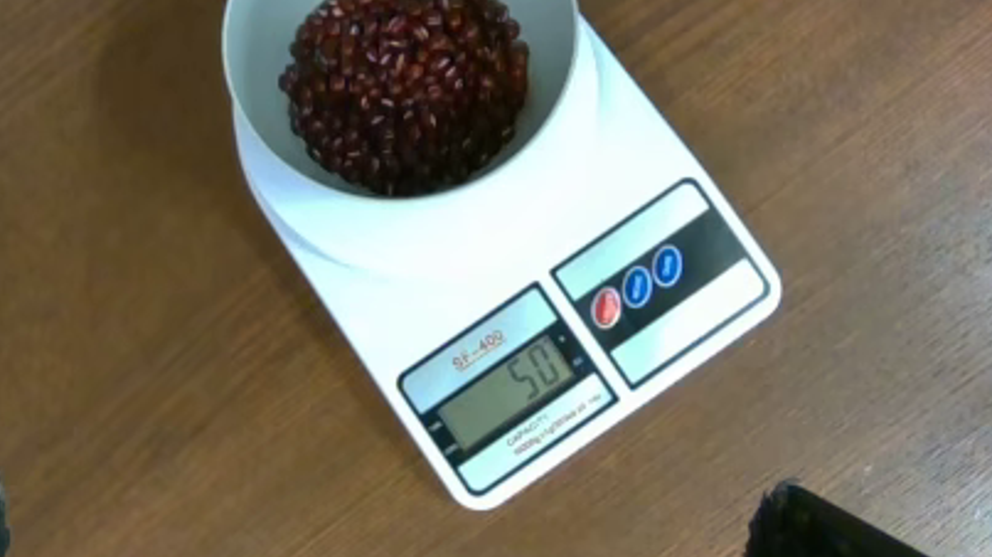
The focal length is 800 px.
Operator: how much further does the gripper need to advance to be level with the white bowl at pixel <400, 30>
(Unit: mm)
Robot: 232
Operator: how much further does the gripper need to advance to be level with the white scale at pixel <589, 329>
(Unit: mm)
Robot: 193
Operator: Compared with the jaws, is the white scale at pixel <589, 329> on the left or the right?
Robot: right
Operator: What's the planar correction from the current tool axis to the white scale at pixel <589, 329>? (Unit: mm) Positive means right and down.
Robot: (78, 95)
